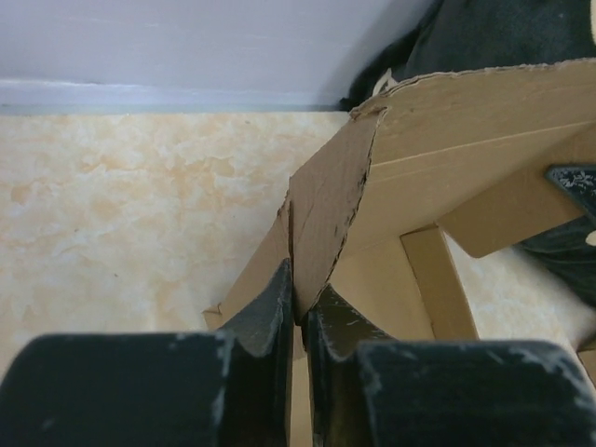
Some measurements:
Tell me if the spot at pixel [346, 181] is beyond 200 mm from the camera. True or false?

false

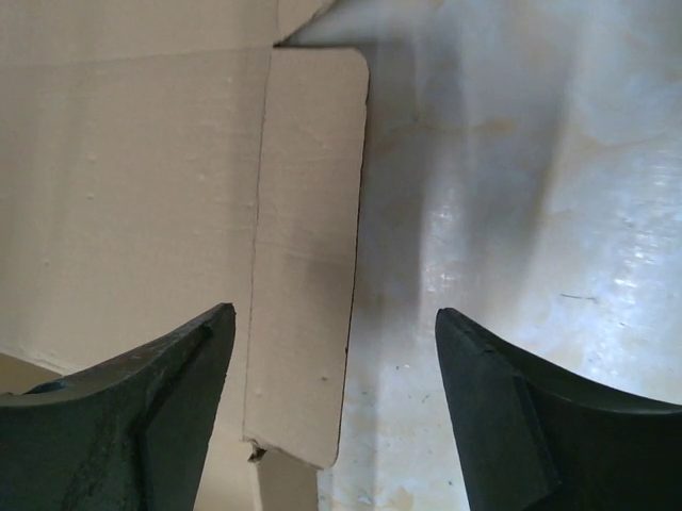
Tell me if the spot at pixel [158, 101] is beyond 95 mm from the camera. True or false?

true

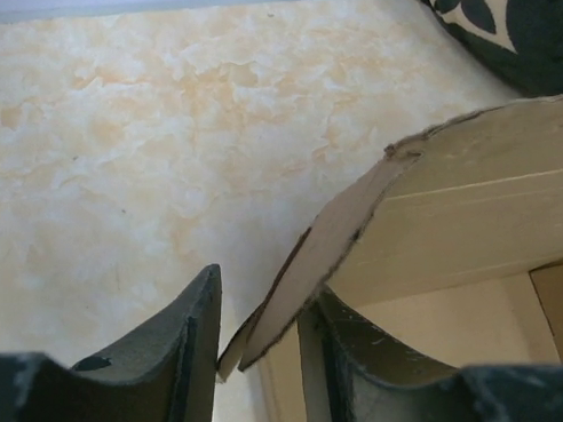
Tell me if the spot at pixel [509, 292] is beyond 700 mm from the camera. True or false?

false

